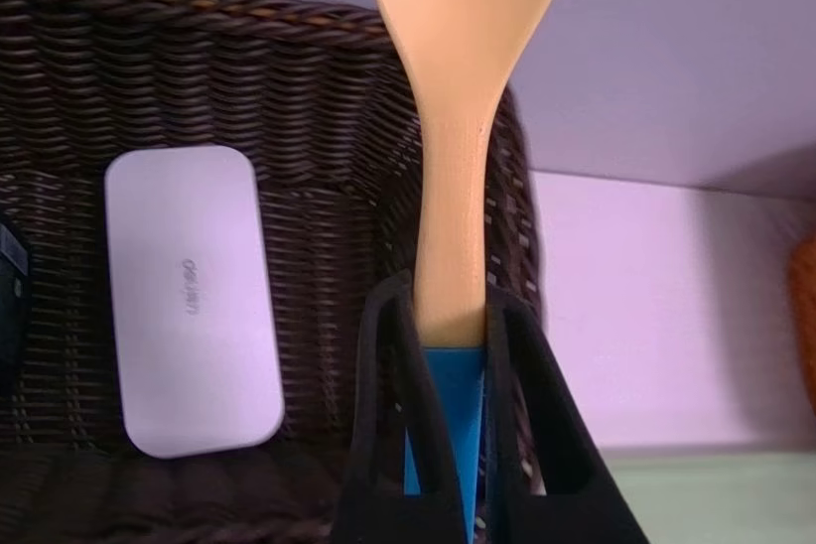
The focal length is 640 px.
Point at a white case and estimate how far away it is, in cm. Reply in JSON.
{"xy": [196, 343], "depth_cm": 26.2}
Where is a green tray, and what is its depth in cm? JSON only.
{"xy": [787, 532], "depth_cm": 35.9}
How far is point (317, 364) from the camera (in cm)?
30.6
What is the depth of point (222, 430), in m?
0.256
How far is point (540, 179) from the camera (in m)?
0.381
